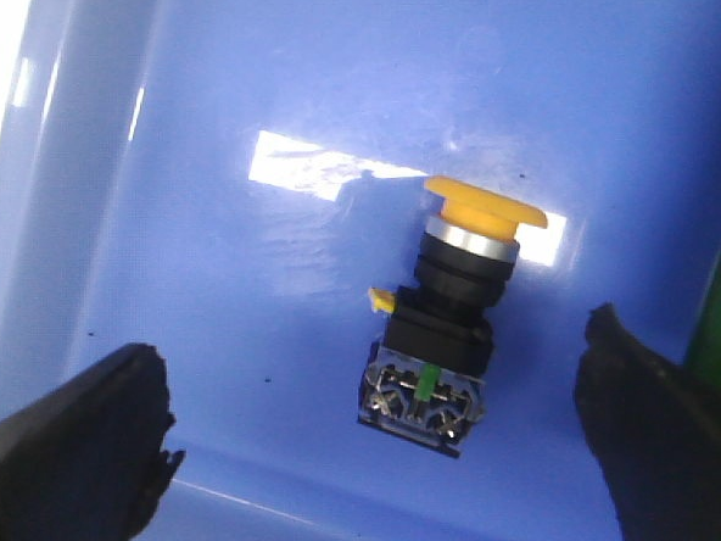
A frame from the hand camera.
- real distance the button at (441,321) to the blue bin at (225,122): 10.0 cm
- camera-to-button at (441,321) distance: 17.5 cm
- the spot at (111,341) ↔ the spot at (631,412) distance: 17.8 cm
